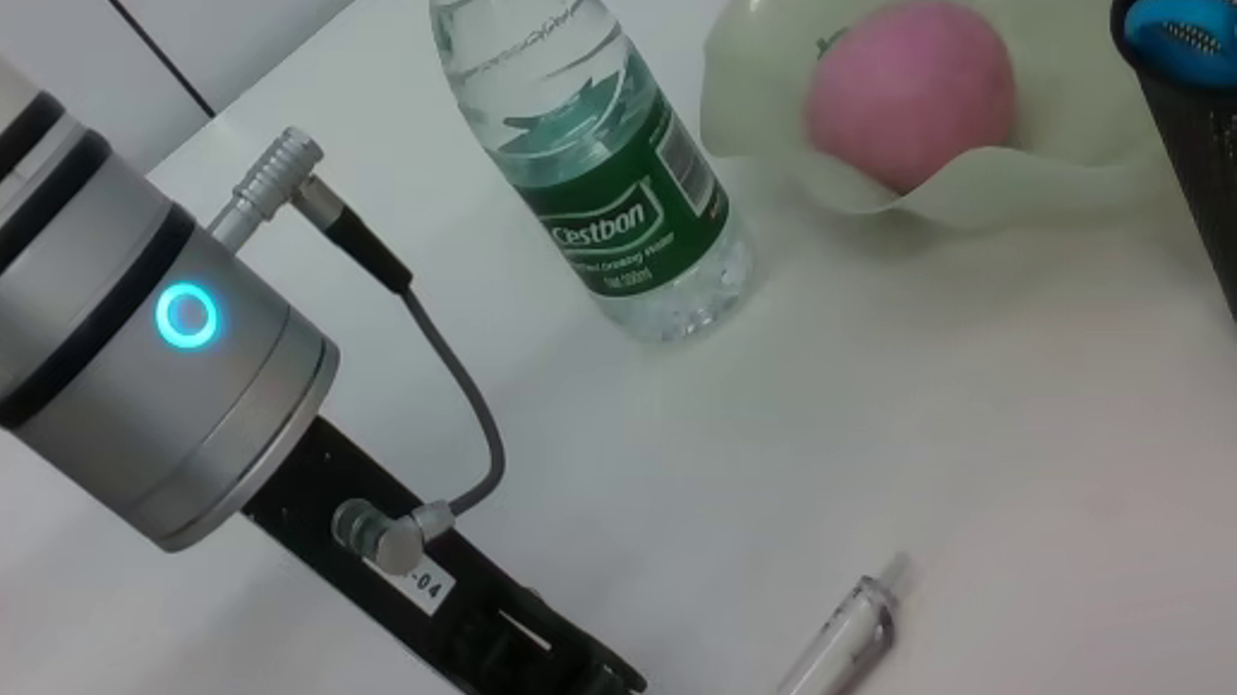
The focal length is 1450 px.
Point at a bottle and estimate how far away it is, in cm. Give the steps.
Location: (557, 94)
Opposite edges: (489, 152), (637, 54)
Size in pixels = √((637 - 489)² + (152 - 54)²) = 178 px
Real size ≈ 5.7 cm
Distance from the camera = focal length · real size / size in pixels = 1450 · 5.7 / 178 = 46.4 cm
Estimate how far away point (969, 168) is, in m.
0.40
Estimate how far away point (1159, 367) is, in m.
0.39
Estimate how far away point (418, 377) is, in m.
0.58
